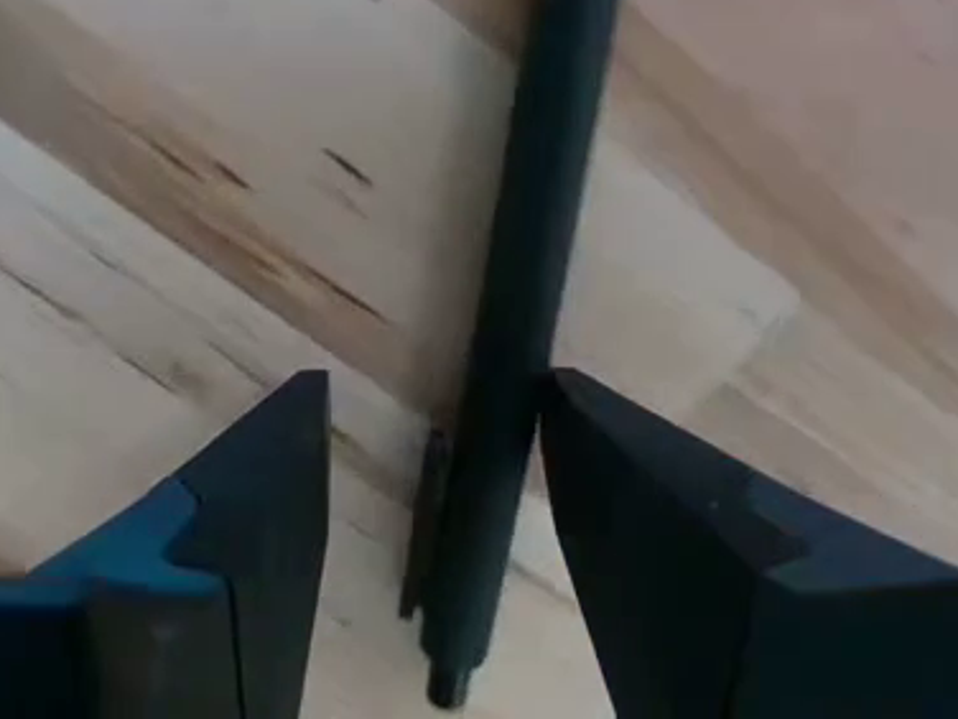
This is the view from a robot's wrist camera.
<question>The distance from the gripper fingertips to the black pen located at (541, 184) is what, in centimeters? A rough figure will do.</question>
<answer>Approximately 3 cm.</answer>
